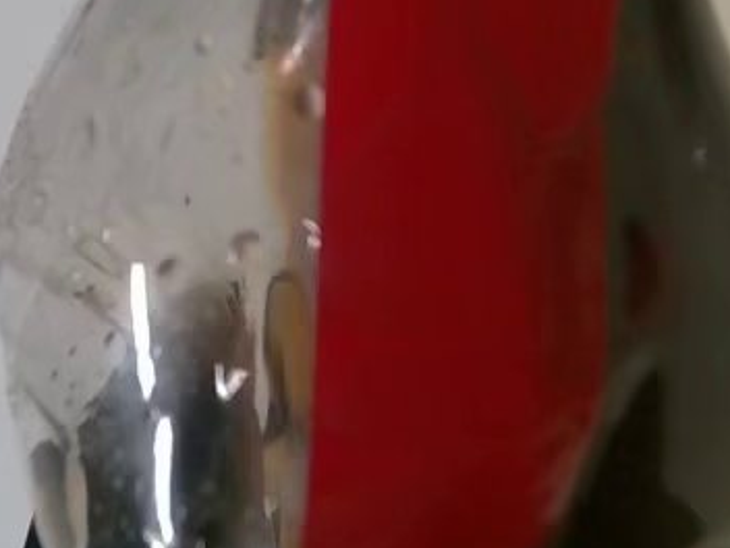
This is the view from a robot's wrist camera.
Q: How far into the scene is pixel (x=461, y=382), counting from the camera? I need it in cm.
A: I'd estimate 13.7 centimetres.
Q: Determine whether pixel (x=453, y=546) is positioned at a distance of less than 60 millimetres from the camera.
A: No
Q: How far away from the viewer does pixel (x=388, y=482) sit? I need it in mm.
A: Looks like 100 millimetres.
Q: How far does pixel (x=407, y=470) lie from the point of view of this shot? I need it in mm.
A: Roughly 105 millimetres from the viewpoint.
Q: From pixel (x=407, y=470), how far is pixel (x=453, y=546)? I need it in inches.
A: Straight line: 0.9 inches.
